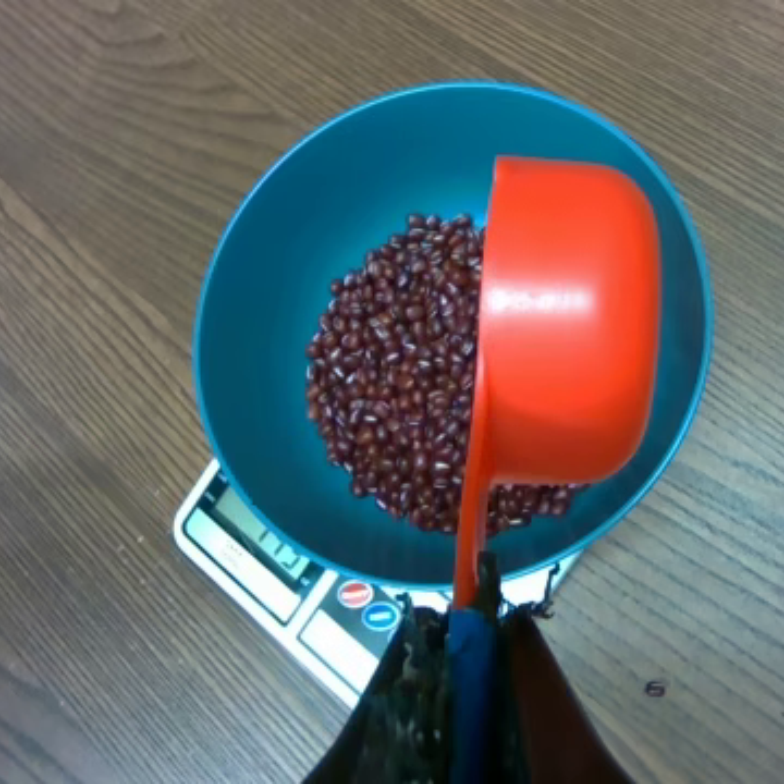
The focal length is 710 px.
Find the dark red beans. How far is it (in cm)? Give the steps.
Location: (384, 397)
Edges: (379, 505), (399, 234)
Apparent span = √((399 - 379)² + (505 - 234)²) = 272 px
Real span ≈ 11.0 cm
Depth = focal length · real span / apparent span = 710 · 11.0 / 272 = 28.7 cm
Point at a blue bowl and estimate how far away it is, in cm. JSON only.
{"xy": [240, 279], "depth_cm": 25.2}
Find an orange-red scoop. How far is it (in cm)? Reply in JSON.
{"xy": [562, 327], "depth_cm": 9.5}
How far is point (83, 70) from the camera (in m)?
0.404
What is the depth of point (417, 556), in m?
0.236
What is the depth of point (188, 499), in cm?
31.8
